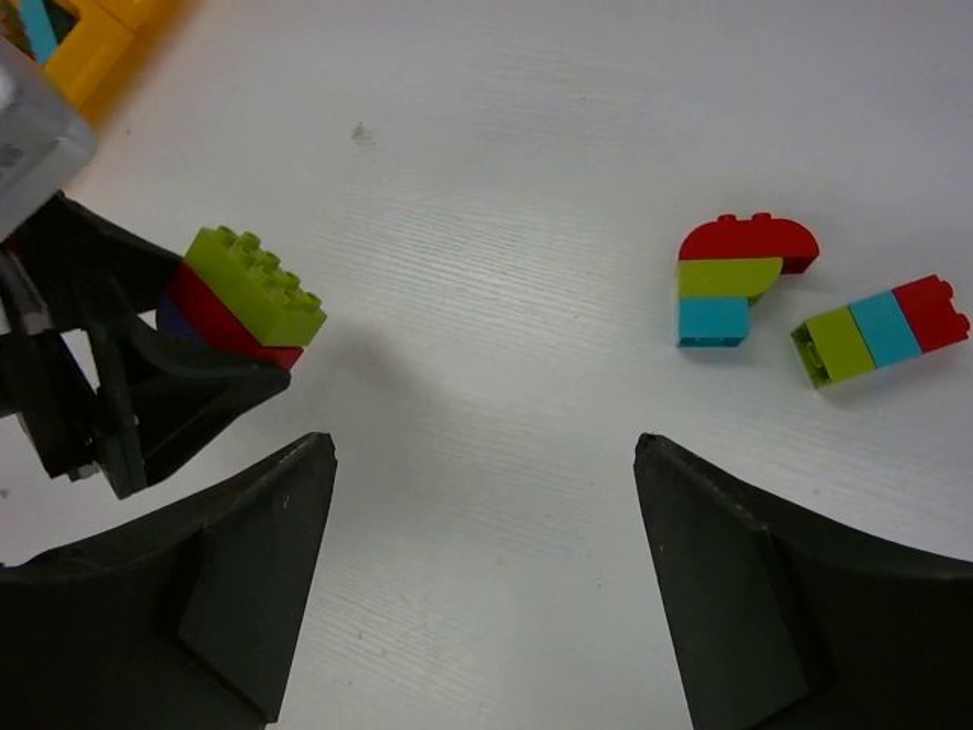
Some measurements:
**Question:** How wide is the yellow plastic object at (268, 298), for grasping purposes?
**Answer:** 3.2 centimetres.

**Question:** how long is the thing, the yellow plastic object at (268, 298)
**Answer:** 6.9 centimetres.

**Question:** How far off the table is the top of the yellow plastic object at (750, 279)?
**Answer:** 3.1 centimetres.

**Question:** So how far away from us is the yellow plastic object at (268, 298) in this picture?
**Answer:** 25.7 centimetres.

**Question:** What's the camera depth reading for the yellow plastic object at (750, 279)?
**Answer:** 28.0 centimetres.

